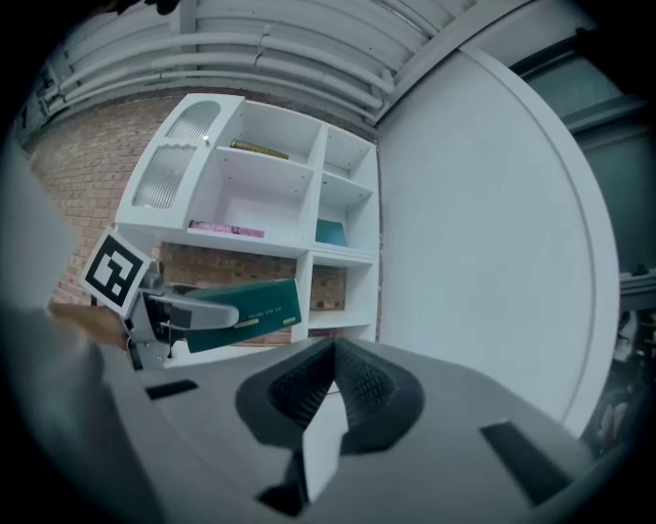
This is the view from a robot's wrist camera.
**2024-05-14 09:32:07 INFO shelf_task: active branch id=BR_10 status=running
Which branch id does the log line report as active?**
The active branch id is BR_10.

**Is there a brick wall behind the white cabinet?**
Yes, there is.

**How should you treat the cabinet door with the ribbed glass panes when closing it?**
Push it gently by the frame.

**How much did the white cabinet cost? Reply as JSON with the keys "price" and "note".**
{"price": null, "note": "The photo doesn't show what the cabinet cost, so I can't tell."}

**Depth reading at the pack at pixel [247, 306]? Tell me briefly.**
It's 17.4 cm away.

